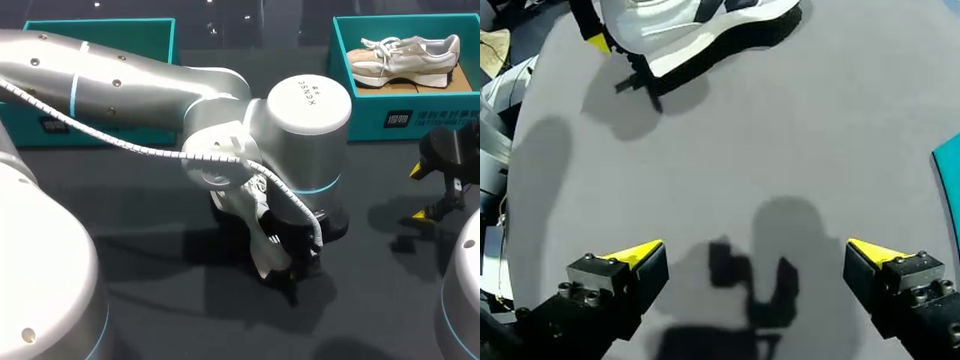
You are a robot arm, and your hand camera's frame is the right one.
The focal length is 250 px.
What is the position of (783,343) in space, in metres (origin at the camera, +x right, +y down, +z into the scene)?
(0.056, 0.167, 0.206)

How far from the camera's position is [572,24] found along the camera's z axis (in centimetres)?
36.8

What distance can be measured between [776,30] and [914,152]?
25.9 cm

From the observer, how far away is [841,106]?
266 millimetres

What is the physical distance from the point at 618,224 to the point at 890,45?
0.464 meters

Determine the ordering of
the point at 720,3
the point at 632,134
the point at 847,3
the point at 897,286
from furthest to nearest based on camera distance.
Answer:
the point at 847,3
the point at 632,134
the point at 720,3
the point at 897,286

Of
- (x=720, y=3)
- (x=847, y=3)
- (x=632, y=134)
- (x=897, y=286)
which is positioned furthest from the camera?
(x=847, y=3)

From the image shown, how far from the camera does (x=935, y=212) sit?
0.714 ft

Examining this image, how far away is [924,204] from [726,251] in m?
0.237

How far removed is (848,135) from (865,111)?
45mm

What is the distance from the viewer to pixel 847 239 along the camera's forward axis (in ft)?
0.744

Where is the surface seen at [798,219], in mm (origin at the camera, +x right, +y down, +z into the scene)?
(77, 40, 238)

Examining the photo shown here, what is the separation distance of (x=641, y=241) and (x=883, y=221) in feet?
0.846

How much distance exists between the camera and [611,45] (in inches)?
8.88

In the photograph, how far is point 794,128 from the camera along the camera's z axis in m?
0.265

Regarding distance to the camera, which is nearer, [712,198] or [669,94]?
[712,198]

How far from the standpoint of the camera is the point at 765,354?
0.204 m

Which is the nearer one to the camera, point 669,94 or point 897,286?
point 897,286

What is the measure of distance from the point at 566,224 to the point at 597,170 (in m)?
0.077

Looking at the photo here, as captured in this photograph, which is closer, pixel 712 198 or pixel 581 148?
pixel 712 198

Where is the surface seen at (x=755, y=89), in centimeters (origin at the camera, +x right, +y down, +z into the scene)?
(4.0, -10.9, 28.3)

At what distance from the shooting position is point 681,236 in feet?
0.806

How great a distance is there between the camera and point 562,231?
0.847ft
